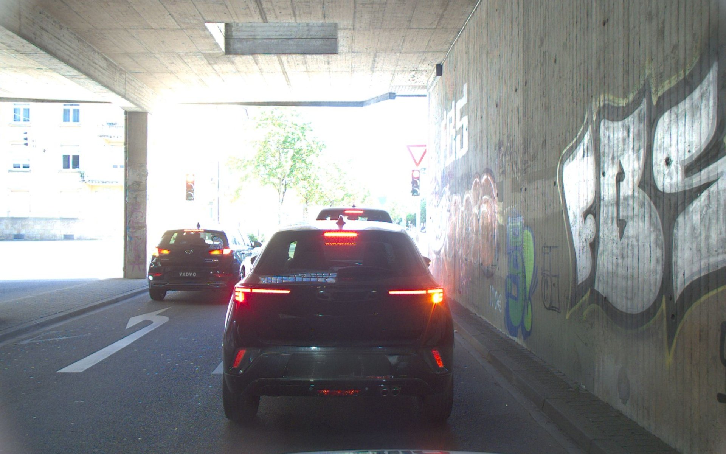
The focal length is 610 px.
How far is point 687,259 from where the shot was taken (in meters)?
4.00

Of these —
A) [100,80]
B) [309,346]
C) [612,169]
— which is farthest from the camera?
[100,80]

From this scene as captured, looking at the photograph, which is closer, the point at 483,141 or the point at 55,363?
the point at 55,363

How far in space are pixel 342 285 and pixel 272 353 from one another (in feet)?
2.32

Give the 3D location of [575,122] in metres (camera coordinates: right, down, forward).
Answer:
(2.00, -0.93, 5.89)

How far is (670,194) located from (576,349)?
2154mm

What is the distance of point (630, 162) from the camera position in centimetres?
475

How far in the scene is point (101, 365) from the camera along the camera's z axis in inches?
258

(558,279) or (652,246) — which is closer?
(652,246)

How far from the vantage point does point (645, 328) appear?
4.51 metres

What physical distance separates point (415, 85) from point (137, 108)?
22.6ft

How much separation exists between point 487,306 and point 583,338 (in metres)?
3.86

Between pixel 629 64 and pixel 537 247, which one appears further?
pixel 537 247

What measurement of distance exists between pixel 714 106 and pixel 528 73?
12.3ft

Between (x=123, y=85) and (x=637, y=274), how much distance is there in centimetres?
1206

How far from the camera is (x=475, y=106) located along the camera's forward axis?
10.3 m

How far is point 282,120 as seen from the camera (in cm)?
5428

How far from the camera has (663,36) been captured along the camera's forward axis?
4.28 metres

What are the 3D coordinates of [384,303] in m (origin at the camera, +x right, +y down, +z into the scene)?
(0.11, 0.53, 4.24)

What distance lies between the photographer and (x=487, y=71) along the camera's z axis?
9.47 metres

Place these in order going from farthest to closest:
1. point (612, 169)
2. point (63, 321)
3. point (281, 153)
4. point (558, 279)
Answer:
point (281, 153)
point (63, 321)
point (558, 279)
point (612, 169)

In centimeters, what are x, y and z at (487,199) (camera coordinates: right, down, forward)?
(183, -34, 941)

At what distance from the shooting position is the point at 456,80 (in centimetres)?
1199
